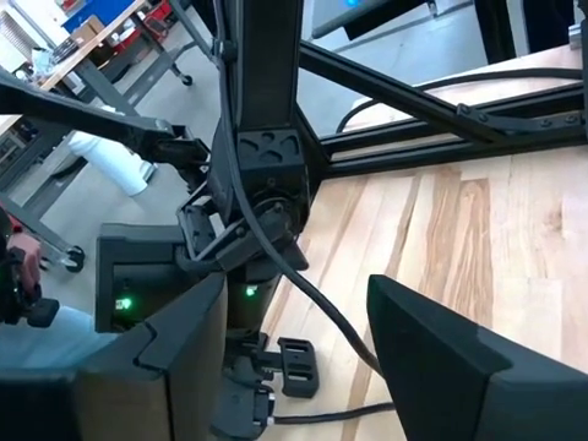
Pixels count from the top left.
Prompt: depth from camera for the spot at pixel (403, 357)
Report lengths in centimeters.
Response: 8.5 cm.

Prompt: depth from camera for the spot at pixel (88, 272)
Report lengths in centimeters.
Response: 243.7 cm.

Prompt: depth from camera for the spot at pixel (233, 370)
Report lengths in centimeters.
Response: 30.6 cm.

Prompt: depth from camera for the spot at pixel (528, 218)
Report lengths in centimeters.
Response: 38.2 cm.

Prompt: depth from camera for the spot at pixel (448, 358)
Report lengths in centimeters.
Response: 6.9 cm.

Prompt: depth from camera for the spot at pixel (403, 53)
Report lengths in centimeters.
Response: 244.4 cm.

